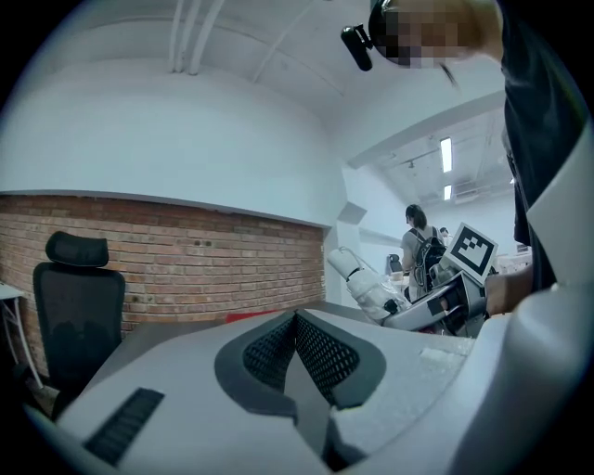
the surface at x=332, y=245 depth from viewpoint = 1.360 m.
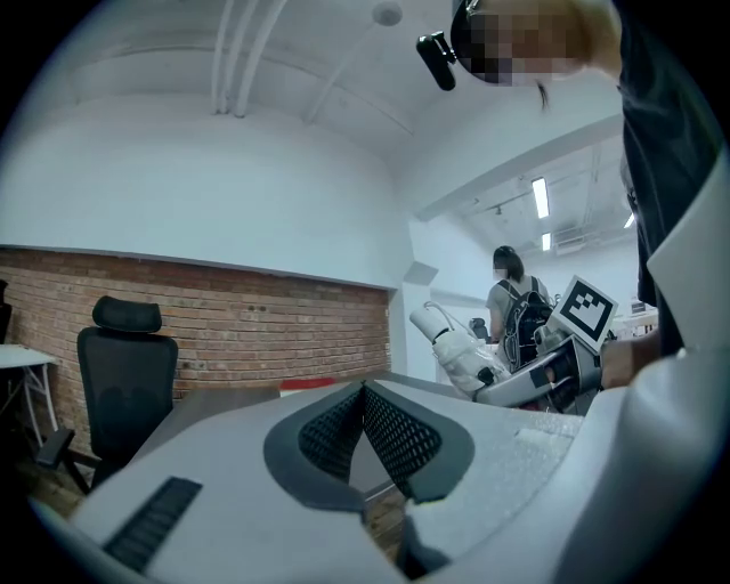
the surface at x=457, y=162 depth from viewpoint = 1.196 m.
